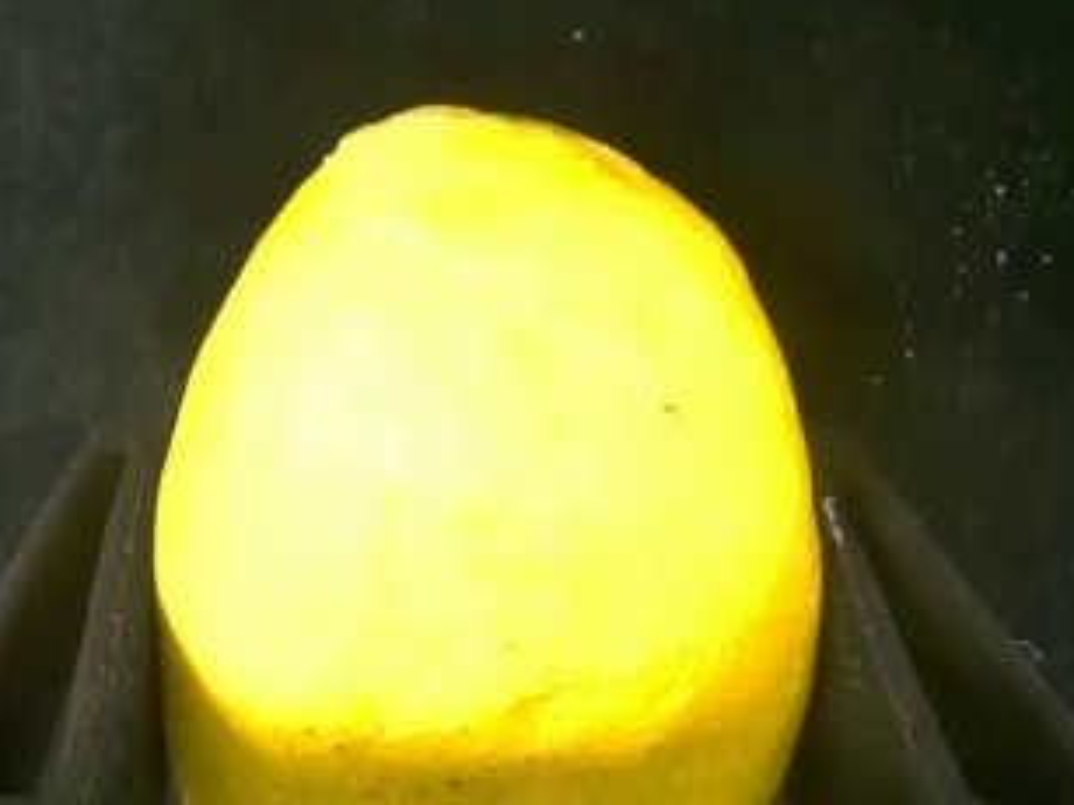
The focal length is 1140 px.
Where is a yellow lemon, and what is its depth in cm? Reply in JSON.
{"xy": [491, 540], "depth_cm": 9.0}
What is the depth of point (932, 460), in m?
0.12
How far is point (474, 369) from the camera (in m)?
0.09
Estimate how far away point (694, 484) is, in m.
0.09
